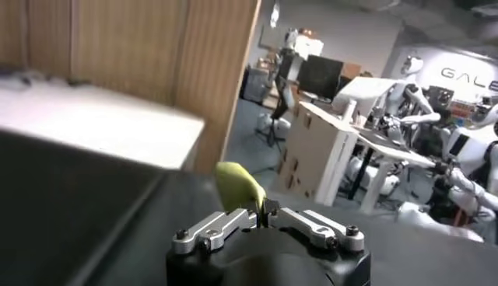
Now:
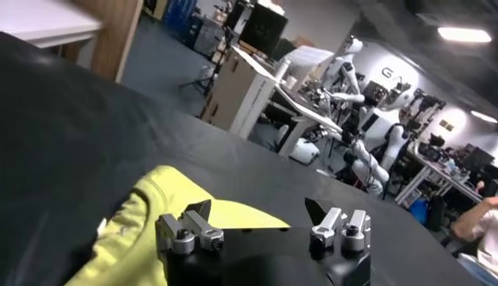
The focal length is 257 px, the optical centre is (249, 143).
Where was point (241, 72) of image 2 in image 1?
[318, 129]
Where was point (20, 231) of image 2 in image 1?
out of view
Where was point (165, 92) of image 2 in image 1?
[236, 152]
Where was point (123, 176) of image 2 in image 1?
out of view
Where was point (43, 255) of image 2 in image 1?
out of view
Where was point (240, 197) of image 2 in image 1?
out of view
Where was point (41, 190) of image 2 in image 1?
out of view
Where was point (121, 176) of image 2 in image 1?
out of view
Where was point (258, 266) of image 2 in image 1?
on the gripper
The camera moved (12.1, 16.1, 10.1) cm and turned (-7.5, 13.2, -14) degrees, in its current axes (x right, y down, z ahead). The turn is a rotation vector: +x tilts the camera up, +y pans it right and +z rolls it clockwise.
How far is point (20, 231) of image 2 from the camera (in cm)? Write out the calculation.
Match in image 1: out of view, so can't triangulate
Estimated depth ≈ 23.2 cm
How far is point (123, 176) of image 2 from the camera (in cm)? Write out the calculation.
Match in image 1: out of view, so can't triangulate
Estimated depth ≈ 35.4 cm
